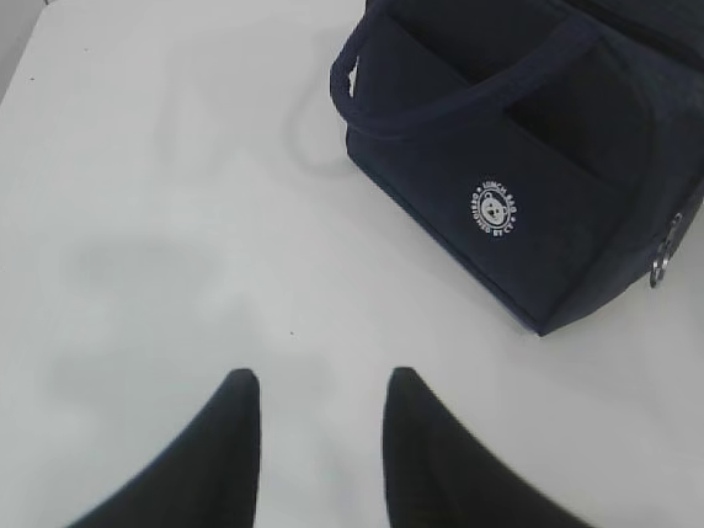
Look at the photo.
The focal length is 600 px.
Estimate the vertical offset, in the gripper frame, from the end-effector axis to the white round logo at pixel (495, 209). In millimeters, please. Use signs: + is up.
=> -33
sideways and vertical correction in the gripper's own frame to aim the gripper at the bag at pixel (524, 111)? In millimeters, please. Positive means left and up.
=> [-108, 30]
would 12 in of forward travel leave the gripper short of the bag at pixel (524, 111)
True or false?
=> false
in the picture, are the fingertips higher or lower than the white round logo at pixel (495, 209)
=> lower
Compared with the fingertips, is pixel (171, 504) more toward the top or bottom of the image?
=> bottom
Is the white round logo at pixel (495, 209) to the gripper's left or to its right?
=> right
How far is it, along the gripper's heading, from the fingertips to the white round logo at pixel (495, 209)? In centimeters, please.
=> 25.6
